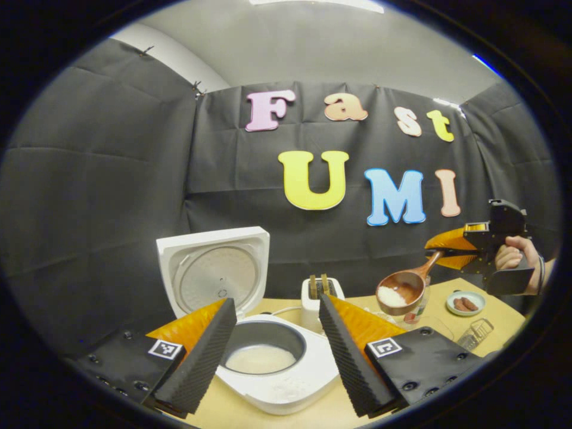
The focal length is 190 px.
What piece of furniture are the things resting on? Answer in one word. Table
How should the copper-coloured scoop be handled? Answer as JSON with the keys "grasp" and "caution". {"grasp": "hold it firmly by the handle", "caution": "keep it level so the contents do not spill"}
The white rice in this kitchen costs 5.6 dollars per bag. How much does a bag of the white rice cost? A bag of the white rice costs 5.6 dollars.
How far apart, point to point, are pixel (303, 186) and the pot at pixel (259, 359)? A rough figure will do. approximately 86 centimetres
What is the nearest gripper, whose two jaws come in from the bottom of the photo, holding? It isn't holding anything, as its jaws are open and empty.
From the camera's point of view, which is nearer: pixel (303, 186) or the pot at pixel (259, 359)? the pot at pixel (259, 359)
